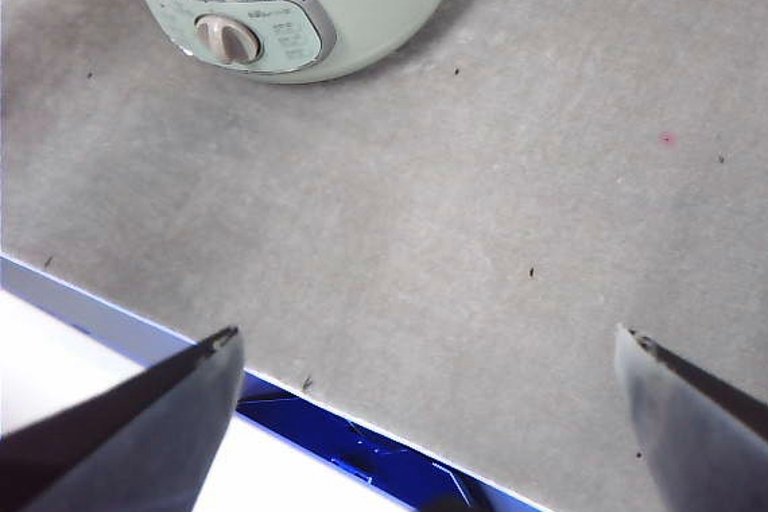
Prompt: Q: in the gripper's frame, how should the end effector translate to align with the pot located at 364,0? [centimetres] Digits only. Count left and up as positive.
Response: 4.8, 6.6

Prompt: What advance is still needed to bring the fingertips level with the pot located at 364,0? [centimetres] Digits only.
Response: 29.4

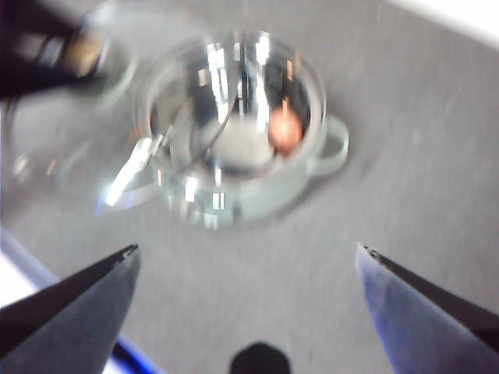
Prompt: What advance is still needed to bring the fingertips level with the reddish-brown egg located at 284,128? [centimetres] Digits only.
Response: 37.0

